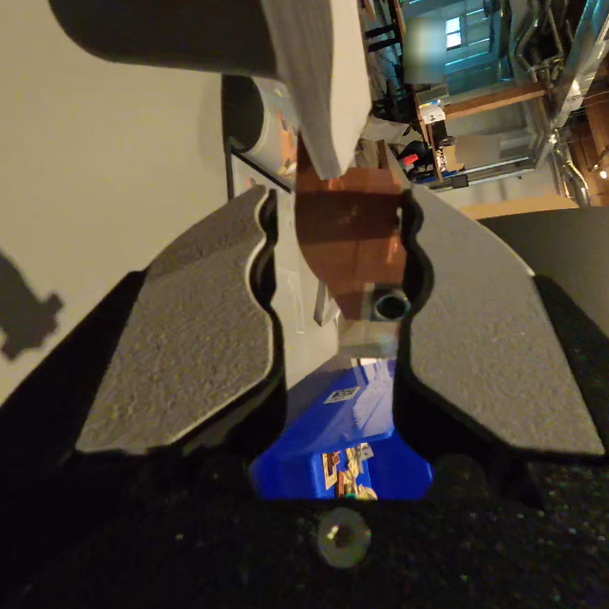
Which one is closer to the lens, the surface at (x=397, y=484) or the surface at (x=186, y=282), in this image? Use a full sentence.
Comparing the surface at (x=397, y=484) with the surface at (x=186, y=282), the nearer to the camera is the surface at (x=186, y=282).
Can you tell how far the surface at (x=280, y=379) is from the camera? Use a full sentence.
The depth of the surface at (x=280, y=379) is 7.8 centimeters.
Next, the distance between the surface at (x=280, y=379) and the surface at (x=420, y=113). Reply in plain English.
Straight-line distance, the surface at (x=280, y=379) to the surface at (x=420, y=113): 469.6 centimeters.
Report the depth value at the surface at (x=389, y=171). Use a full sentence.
From where the picture was taken, the surface at (x=389, y=171) is about 12.8 centimeters away.
